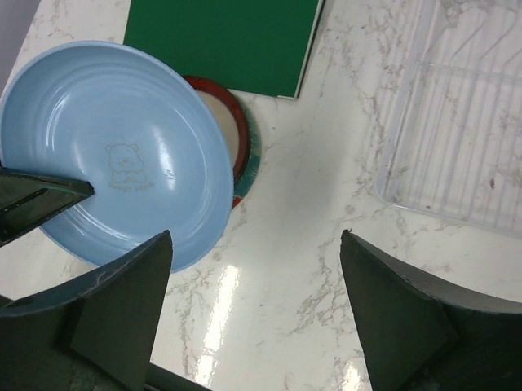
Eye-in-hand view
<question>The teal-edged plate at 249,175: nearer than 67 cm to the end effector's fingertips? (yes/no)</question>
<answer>Yes</answer>
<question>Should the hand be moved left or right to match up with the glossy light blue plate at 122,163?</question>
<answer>Left</answer>
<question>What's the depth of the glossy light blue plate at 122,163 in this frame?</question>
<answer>28.3 cm</answer>
